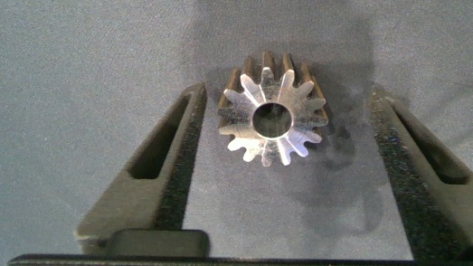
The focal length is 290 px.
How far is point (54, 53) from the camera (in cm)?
13.0
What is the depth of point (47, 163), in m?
0.15
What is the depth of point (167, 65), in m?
0.13
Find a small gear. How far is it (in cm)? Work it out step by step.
Pixel: (271, 110)
Edge pixels: (270, 52), (275, 159)
Apparent span = sqrt((275 - 270)^2 + (159 - 52)^2) = 107 px
Physical span: about 4.4 cm
Distance = focal length * physical span / apparent span = 290 * 4.4 / 107 = 11.9 cm
